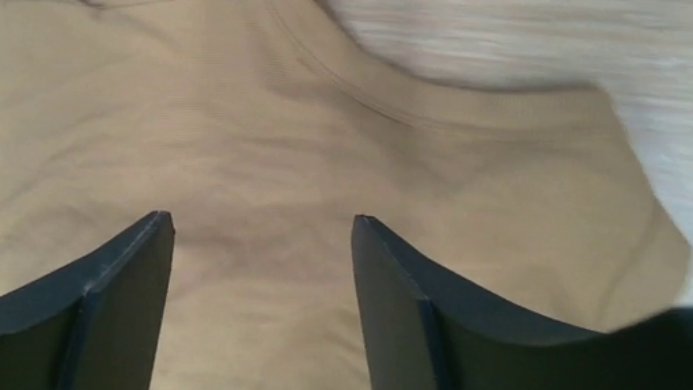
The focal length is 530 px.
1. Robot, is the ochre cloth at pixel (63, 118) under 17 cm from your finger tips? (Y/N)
N
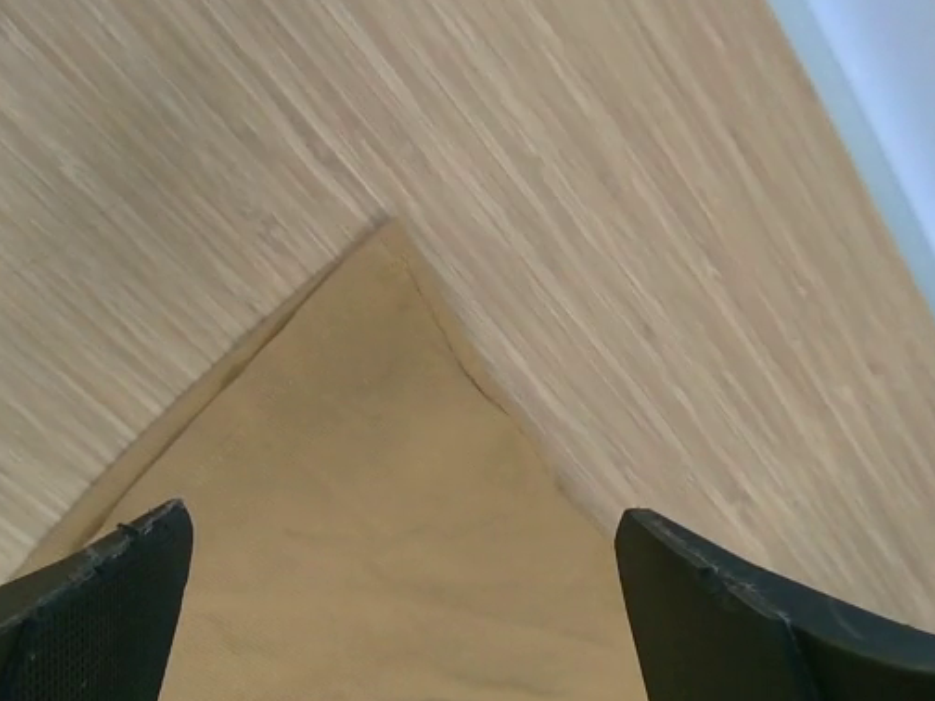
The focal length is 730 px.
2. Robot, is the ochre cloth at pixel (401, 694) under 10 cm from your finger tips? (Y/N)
N
